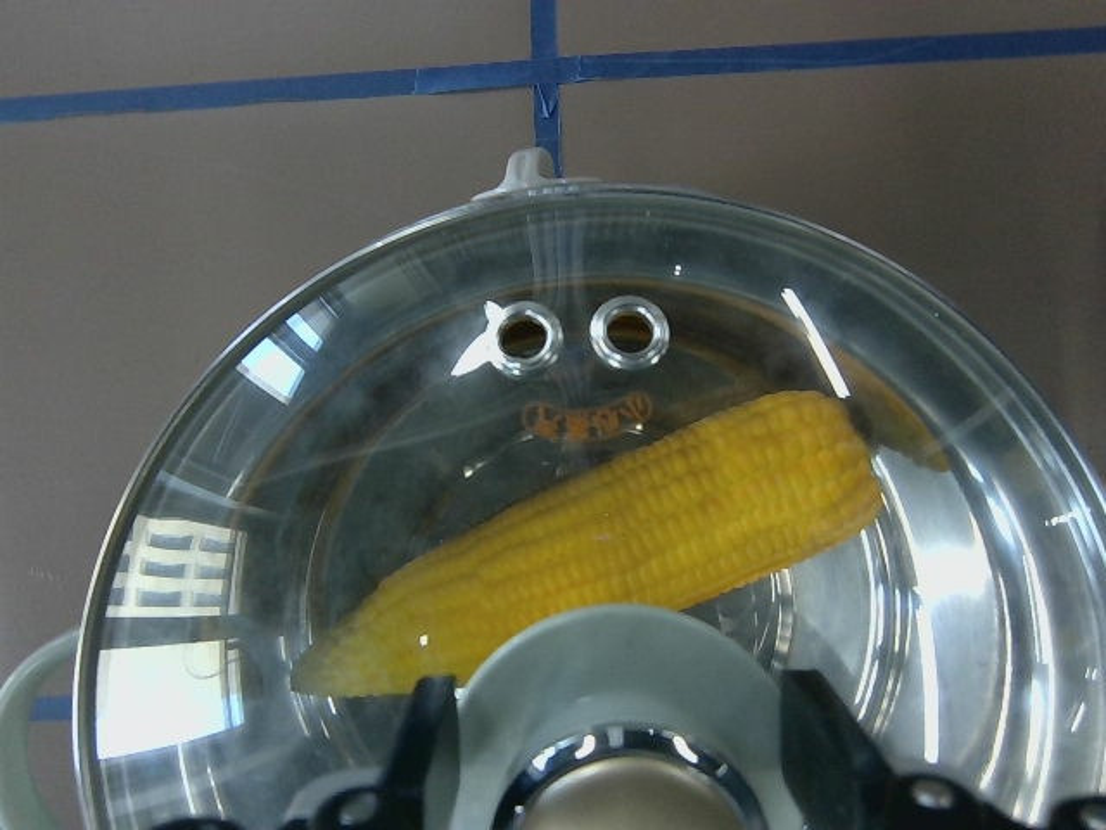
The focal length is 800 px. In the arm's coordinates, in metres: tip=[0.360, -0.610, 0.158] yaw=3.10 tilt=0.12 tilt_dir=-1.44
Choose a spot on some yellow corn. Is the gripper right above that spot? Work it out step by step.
Yellow corn: pixel (766, 483)
Where the gripper would land: (617, 710)
Gap right in the image ≈ 0.044 m
Gap up in the image ≈ 0.041 m
Image right, in the arm's axes = (cos(yaw), sin(yaw)) = (cos(3.10), sin(3.10)) = (-0.999, 0.042)
Image up, in the arm's axes = (-sin(yaw), cos(yaw)) = (-0.042, -0.999)
Move = gap right × image right + gap up × image up = 0.044 × (-0.999, 0.042) + 0.041 × (-0.042, -0.999) = (-0.046, -0.039) m
Goal = tip + move = (0.360, -0.610) + (-0.046, -0.039) = (0.314, -0.649) m
Distance to move = √((-0.046)² + (-0.039)²) = 0.060 m
Lined up (within 0.02 m)? 0.060 ≥ 0.02, so no
